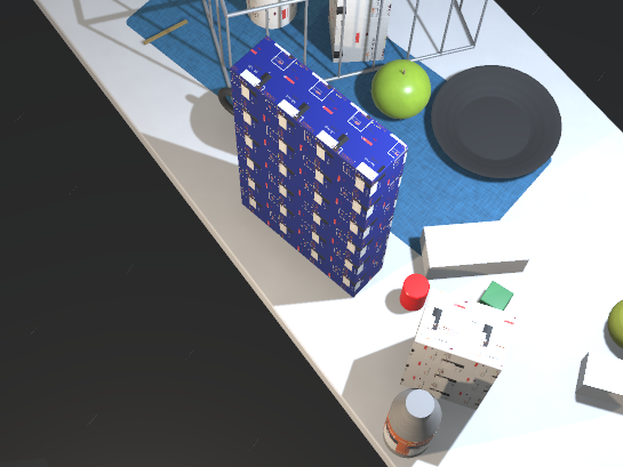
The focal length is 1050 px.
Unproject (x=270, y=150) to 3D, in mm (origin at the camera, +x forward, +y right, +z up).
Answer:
(1122, -44, 89)

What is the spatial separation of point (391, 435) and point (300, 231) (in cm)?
26.2

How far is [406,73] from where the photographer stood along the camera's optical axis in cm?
132.6

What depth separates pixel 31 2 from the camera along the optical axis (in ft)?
7.269

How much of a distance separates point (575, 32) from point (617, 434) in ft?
3.988

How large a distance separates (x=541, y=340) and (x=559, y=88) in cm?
36.1

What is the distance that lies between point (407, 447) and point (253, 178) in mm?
353

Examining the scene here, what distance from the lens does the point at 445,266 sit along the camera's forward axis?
49.28 inches

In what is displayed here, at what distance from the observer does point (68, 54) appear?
2.165 meters

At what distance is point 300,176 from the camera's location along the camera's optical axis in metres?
1.115

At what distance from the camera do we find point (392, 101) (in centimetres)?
132.7

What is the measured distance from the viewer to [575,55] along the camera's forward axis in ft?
7.186

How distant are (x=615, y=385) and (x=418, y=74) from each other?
45.1 centimetres

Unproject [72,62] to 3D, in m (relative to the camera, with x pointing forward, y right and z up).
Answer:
(2.157, -0.491, 0.353)

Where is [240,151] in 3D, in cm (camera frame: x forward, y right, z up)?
(119.1, -8.0, 9.3)

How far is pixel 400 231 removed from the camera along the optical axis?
1.314 meters

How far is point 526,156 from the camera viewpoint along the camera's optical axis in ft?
4.430
